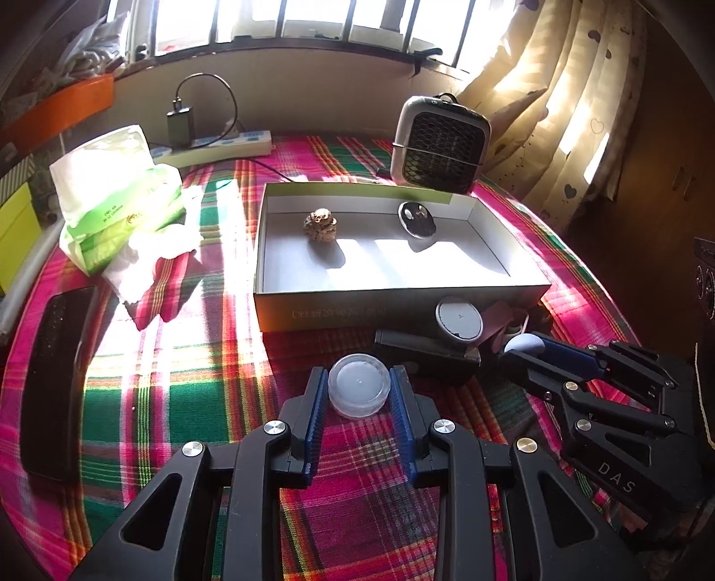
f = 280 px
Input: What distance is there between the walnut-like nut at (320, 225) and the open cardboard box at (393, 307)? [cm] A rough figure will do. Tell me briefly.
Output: Close to 9 cm.
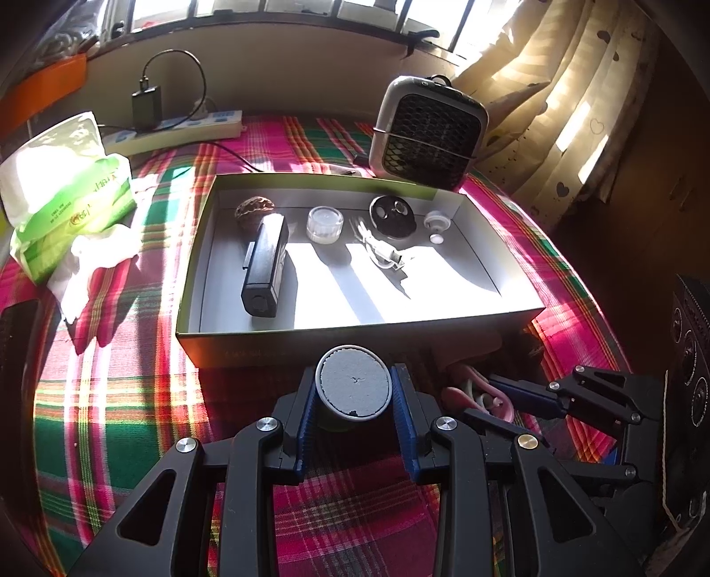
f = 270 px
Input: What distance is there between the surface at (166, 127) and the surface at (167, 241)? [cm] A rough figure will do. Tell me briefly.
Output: Close to 26 cm.
